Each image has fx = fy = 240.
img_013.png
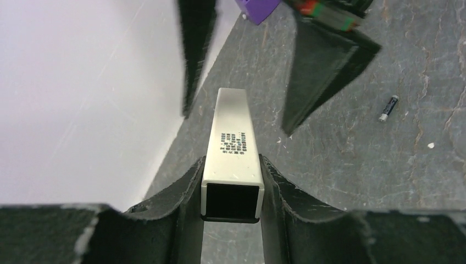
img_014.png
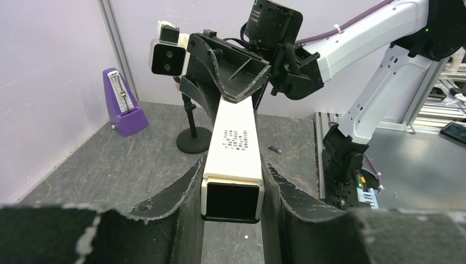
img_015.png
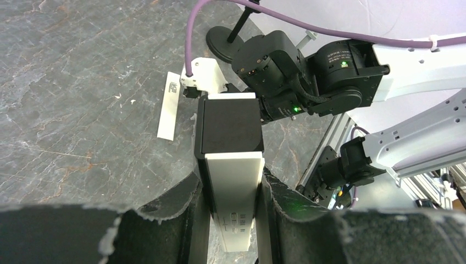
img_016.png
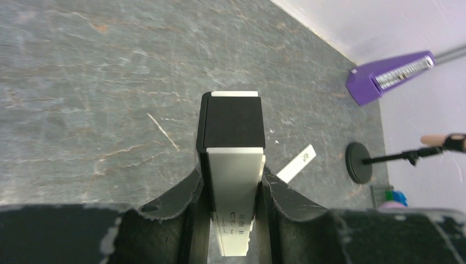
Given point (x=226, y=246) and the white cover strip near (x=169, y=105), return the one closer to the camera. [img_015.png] point (x=226, y=246)
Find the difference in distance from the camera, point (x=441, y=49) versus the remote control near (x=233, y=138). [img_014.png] 9in
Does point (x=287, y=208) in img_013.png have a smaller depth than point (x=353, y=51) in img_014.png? yes
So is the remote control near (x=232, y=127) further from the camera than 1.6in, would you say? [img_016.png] yes
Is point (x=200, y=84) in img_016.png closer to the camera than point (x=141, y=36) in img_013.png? yes
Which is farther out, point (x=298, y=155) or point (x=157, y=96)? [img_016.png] point (x=298, y=155)
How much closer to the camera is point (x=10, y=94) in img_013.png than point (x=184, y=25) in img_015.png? 5in
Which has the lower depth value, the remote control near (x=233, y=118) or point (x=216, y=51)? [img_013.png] the remote control near (x=233, y=118)
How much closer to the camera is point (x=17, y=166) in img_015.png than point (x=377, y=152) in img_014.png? 16in
